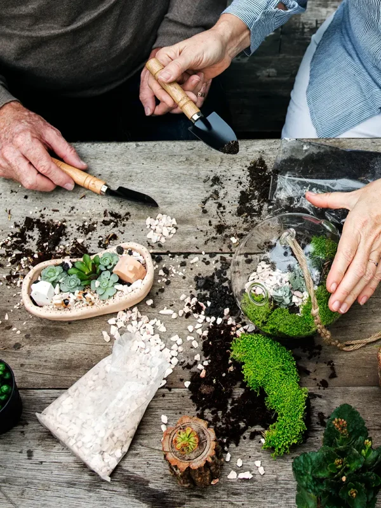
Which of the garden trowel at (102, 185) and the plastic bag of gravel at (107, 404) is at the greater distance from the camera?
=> I'd go with the garden trowel.
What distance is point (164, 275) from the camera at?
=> 120.0 centimetres or so.
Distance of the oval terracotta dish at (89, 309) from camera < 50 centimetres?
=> no
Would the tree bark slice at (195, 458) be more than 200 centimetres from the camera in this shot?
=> no
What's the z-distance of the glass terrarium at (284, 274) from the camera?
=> Around 110.1 centimetres.
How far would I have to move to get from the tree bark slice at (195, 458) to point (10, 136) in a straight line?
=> About 66.7 centimetres, straight-line.
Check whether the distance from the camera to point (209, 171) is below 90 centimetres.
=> no
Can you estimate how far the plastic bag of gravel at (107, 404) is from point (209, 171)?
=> Roughly 46.8 centimetres.
